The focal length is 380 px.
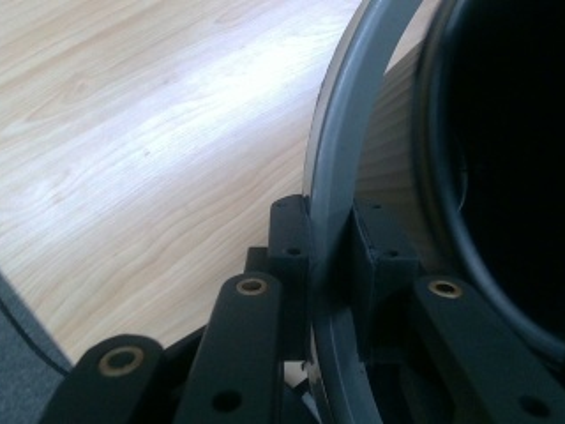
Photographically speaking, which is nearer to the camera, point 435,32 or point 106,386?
point 106,386

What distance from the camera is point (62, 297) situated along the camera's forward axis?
393 millimetres

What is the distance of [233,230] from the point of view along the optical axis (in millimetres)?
425

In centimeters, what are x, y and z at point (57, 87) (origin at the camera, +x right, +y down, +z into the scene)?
(-22.9, -12.7, 39.0)

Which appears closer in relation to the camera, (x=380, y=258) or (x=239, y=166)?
(x=380, y=258)

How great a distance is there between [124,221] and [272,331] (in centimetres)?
37.9

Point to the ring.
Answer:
[341,133]

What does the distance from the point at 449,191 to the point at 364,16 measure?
11.2 cm

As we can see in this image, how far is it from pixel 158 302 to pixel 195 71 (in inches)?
9.94

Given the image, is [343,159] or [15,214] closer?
[343,159]

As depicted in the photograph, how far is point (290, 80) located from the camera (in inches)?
17.08

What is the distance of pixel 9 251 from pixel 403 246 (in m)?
0.425

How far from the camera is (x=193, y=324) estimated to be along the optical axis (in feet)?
1.373

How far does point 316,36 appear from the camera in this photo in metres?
0.439

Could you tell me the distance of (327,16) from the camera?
0.441 metres

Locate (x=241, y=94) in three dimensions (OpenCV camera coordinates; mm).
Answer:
(-46, -130, 424)

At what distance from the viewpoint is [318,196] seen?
95 millimetres

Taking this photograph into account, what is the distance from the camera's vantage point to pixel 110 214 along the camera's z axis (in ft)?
1.315
